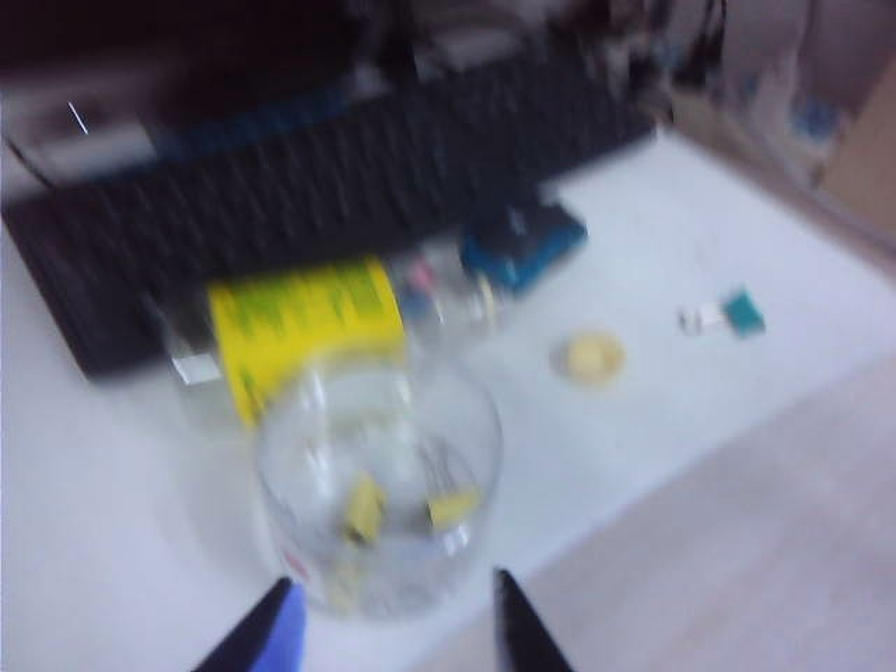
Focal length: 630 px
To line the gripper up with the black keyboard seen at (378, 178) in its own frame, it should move 0.047 m left and 0.031 m down.
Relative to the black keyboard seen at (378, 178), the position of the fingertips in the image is lower.
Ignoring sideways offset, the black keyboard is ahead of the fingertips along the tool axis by 0.350 m.
